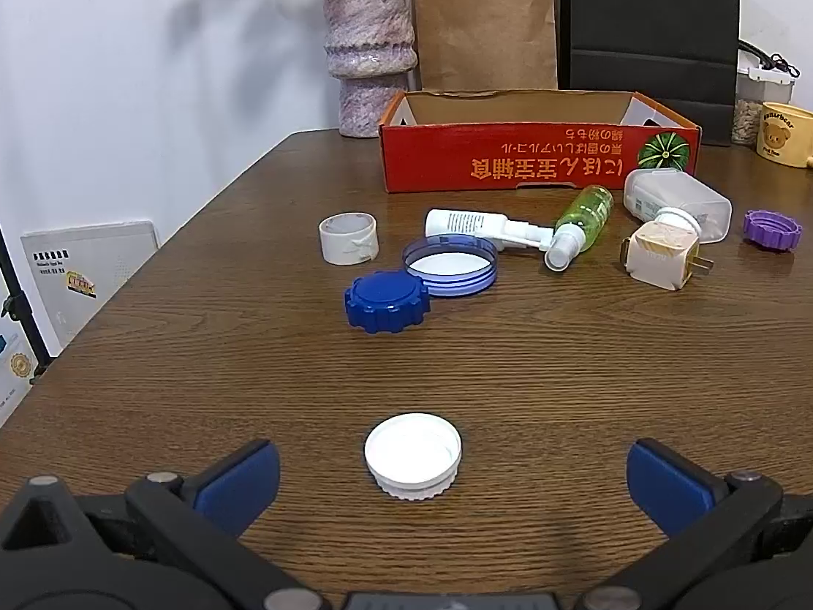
Using the brown paper bag @ (484,14) as the anchor, which vertical direction in the image is the cardboard box @ (479,139)? Answer up or down.
Down.
to bring the small white cap @ (569,238) to the brown paper bag @ (484,14), closer to camera or farther from camera?
Farther.
Is the blue ridged cap @ (386,300) too big across to fit between gripper fingers set to 10 cm?
No.
In the photo, is the blue ridged cap @ (386,300) right or left of the small white cap @ (569,238)?
Left.
Seen from the wrist camera, is moving the yellow bear mug toward the cardboard box @ (479,139) a move to the right or to the left?
Left.
right or left: where does the yellow bear mug have to go to get to the brown paper bag @ (484,14)?
Left.
In terms of distance from the camera, is the yellow bear mug closer or farther than the small white cap @ (569,238)?
Farther.
The brown paper bag @ (484,14) stays where it is. Does the yellow bear mug need to move up or down in the image to get there?
Up.
